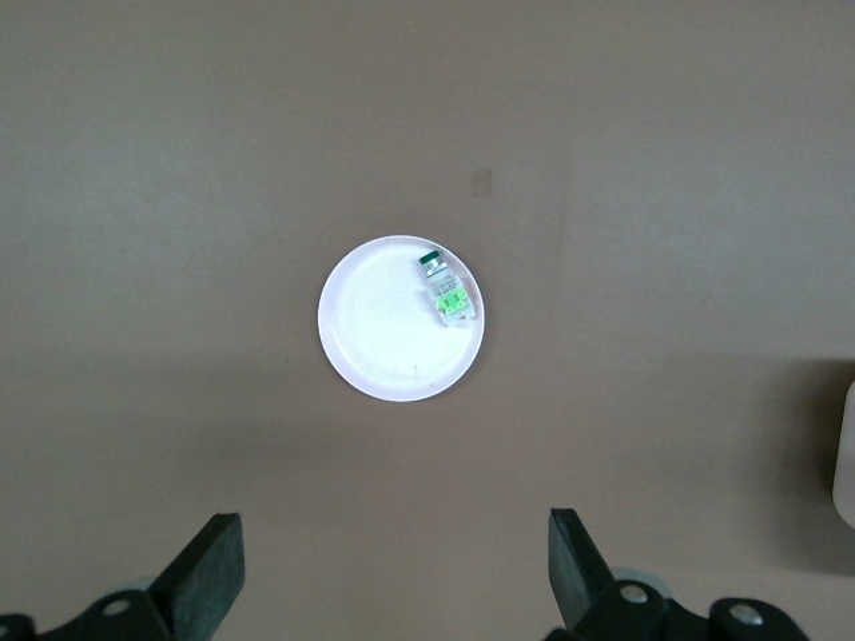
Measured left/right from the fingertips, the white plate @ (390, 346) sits 3.7 cm left.
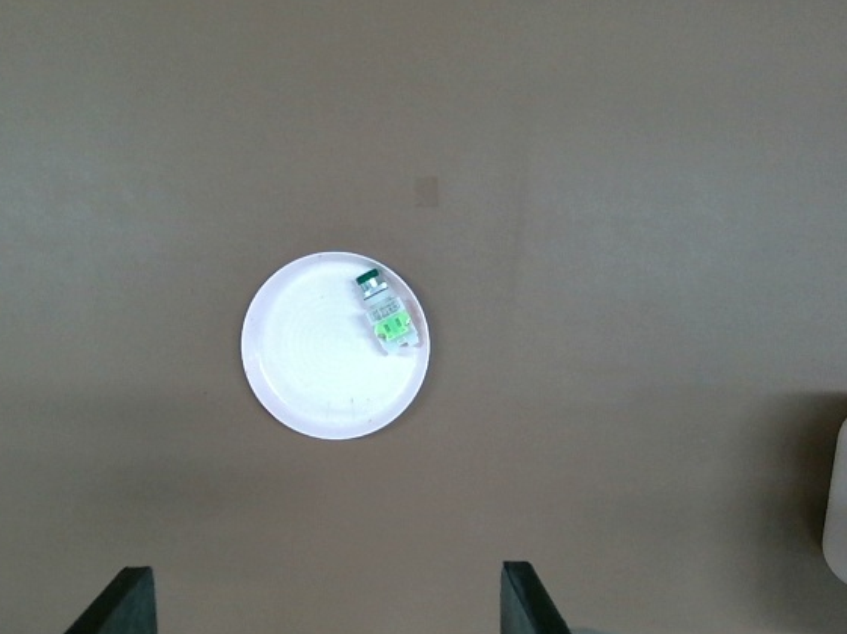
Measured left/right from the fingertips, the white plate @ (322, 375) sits 3.7 cm left.
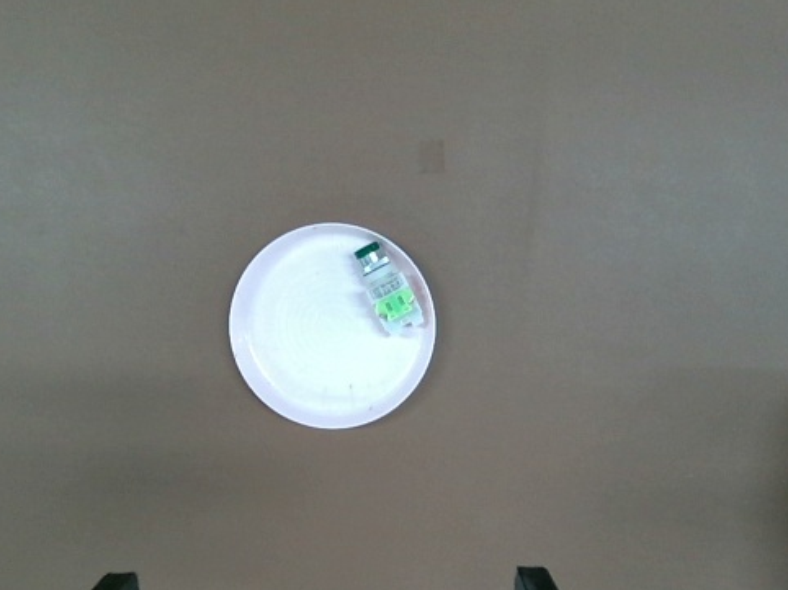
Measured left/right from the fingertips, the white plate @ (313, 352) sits 4.4 cm left.
